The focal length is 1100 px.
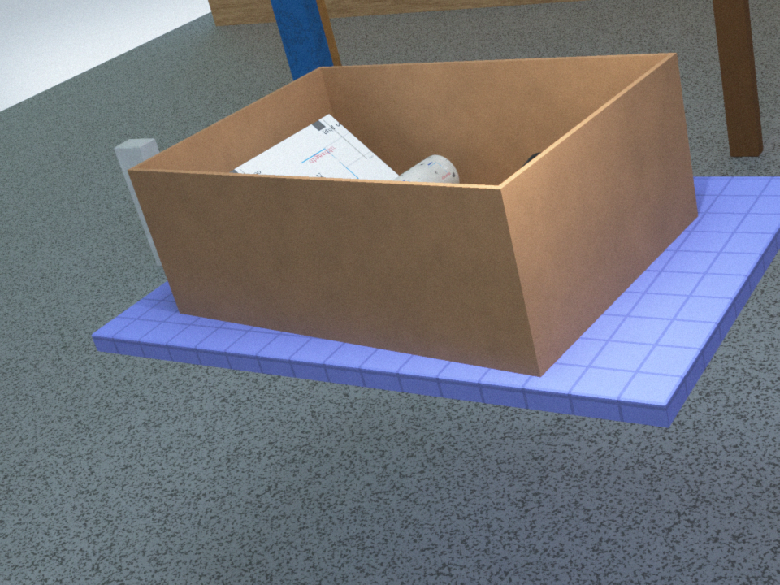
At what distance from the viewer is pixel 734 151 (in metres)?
3.15

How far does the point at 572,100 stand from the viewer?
57.32 inches

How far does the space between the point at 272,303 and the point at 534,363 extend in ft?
1.28

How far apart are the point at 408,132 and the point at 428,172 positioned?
0.471 feet

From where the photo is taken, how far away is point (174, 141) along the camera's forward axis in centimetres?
479.2

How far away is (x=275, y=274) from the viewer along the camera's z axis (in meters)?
1.38

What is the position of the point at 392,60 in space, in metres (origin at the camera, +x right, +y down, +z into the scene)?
(0.013, -1.083, 5.139)

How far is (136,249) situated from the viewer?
3681 millimetres

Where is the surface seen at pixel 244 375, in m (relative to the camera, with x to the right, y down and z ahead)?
(-0.355, 0.204, 2.692)

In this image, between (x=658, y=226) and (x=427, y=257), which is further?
(x=658, y=226)

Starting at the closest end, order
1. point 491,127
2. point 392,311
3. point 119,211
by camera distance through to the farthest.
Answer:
point 392,311
point 491,127
point 119,211

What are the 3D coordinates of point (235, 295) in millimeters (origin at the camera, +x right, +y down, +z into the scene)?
(-204, 4, 1451)

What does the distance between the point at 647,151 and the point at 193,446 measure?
1.46 metres

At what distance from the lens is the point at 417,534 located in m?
1.99

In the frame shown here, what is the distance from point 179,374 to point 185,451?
0.38m

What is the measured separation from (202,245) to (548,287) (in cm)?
49.9

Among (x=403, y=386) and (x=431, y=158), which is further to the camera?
(x=431, y=158)

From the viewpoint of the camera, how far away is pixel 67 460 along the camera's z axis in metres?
2.53

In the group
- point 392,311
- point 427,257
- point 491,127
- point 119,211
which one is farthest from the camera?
point 119,211

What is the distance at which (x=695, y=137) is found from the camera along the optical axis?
3.37 m

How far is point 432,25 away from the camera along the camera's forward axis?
5584 mm

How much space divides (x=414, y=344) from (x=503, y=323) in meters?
0.14
